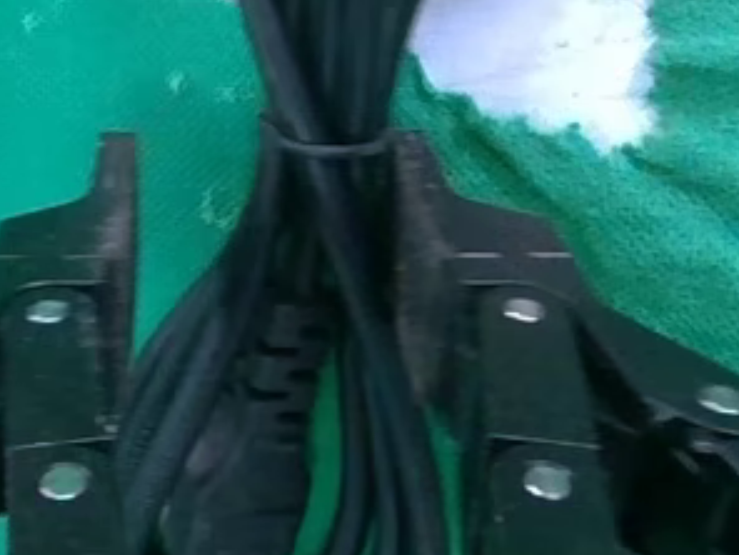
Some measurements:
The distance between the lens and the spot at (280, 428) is 18.4 centimeters.
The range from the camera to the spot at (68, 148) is 20.0 centimeters.
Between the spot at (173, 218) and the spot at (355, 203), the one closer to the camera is the spot at (355, 203).
